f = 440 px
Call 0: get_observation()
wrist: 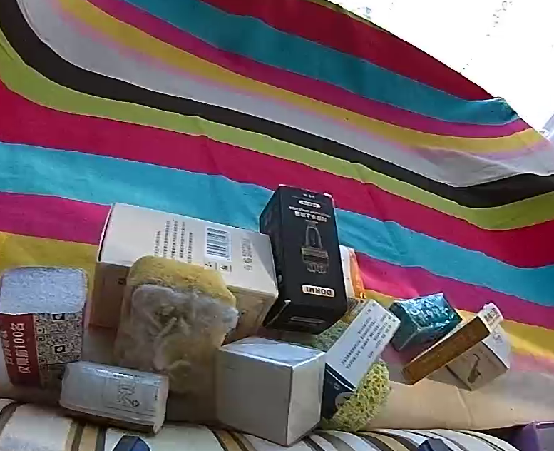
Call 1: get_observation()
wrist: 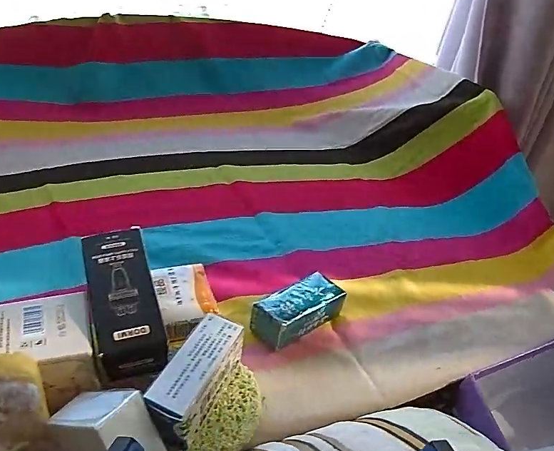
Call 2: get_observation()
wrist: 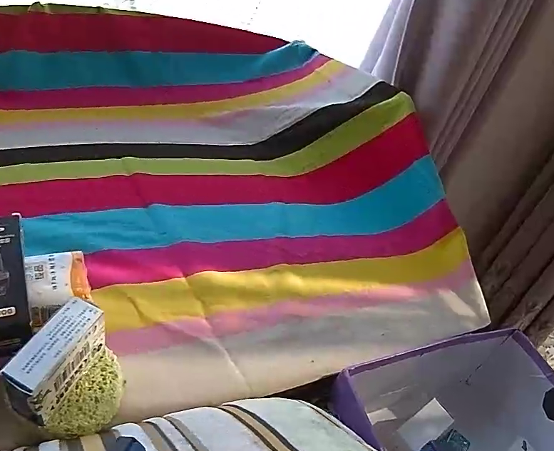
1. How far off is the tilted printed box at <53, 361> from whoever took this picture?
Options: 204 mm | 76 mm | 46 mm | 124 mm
204 mm
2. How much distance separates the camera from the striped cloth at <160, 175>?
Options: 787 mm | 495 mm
495 mm
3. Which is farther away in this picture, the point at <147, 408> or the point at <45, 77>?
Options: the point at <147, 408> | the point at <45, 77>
the point at <45, 77>
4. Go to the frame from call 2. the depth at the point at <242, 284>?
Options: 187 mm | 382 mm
382 mm
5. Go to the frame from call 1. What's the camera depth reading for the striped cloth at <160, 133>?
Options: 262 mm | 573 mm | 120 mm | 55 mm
573 mm
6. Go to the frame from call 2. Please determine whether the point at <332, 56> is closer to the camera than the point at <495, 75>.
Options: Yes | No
No
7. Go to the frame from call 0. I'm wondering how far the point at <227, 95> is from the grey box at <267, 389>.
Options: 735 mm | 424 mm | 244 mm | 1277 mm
424 mm
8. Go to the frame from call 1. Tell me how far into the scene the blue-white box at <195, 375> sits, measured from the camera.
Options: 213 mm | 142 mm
213 mm
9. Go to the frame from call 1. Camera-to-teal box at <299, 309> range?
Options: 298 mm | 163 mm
298 mm
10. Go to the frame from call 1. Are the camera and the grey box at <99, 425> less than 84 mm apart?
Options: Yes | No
No
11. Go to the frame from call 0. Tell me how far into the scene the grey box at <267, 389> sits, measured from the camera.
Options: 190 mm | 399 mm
190 mm
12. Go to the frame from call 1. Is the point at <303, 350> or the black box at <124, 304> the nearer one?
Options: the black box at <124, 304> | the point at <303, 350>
the black box at <124, 304>
